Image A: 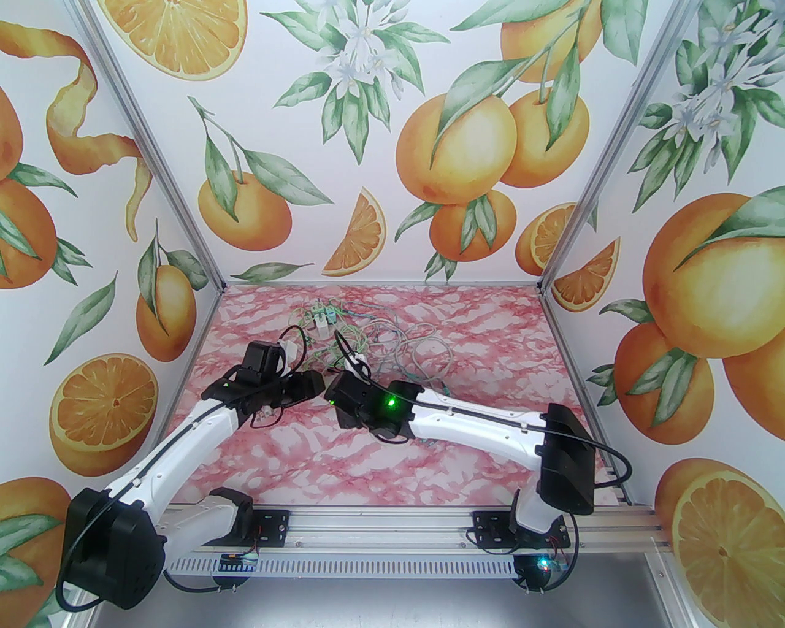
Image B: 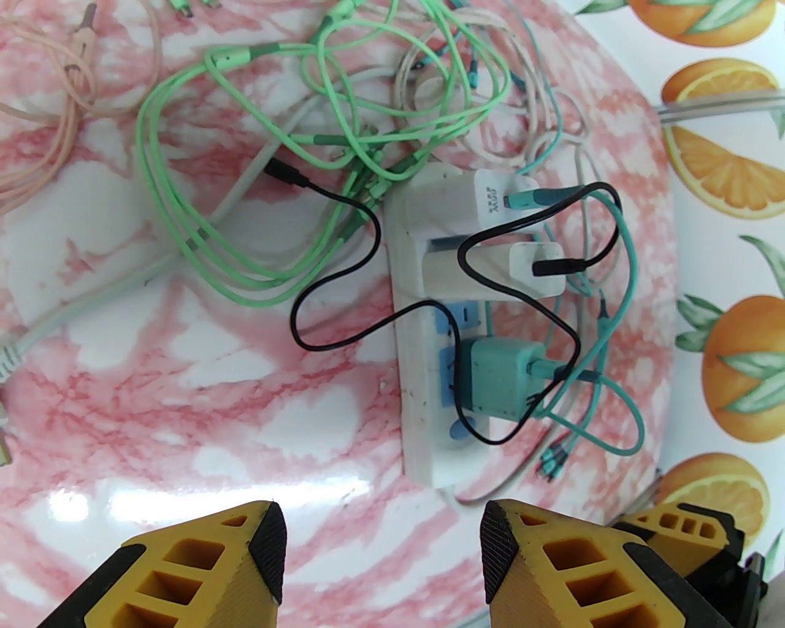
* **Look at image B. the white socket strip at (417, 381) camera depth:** 227 millimeters
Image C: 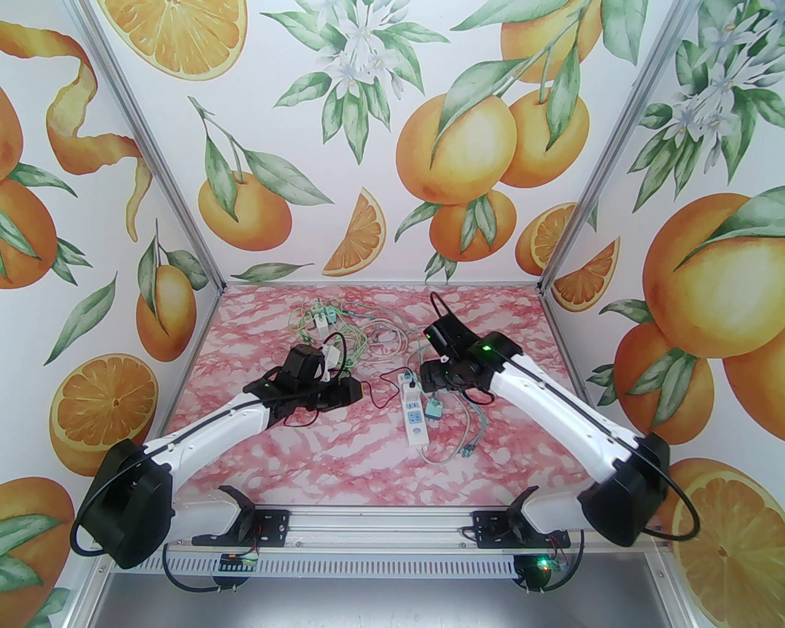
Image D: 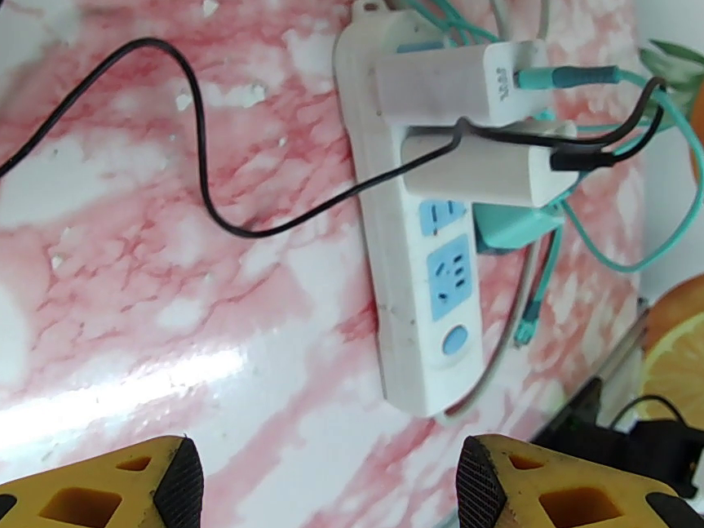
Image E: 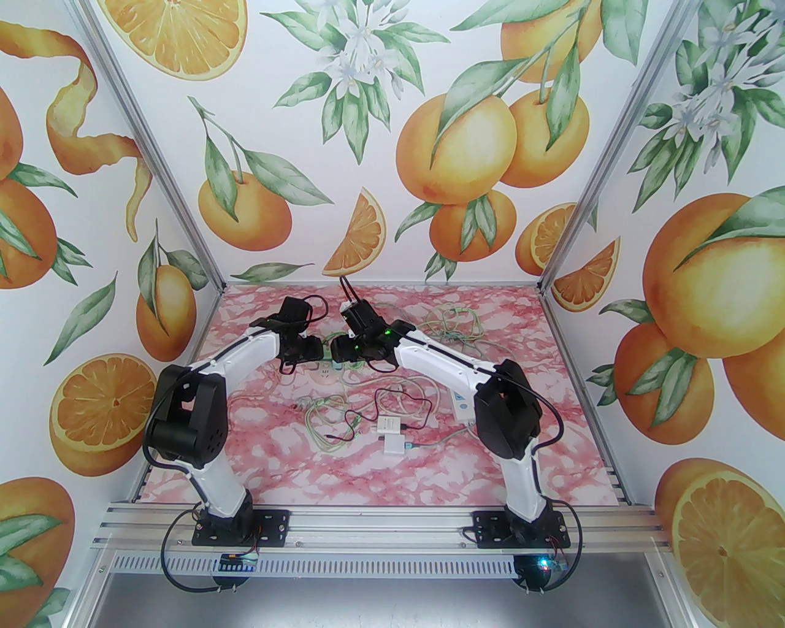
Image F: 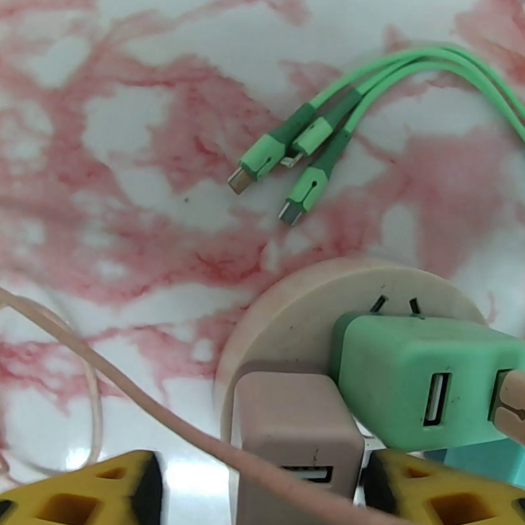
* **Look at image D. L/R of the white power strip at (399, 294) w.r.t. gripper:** right
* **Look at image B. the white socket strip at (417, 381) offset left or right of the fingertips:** right 30 millimeters
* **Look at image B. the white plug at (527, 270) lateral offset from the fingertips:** right 74 millimeters
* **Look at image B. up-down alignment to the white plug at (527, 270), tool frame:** up 21 millimeters
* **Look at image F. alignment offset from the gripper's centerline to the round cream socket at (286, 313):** right 14 millimeters; up 9 millimeters
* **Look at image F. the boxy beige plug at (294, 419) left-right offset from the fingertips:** right 12 millimeters
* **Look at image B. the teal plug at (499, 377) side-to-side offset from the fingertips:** right 71 millimeters
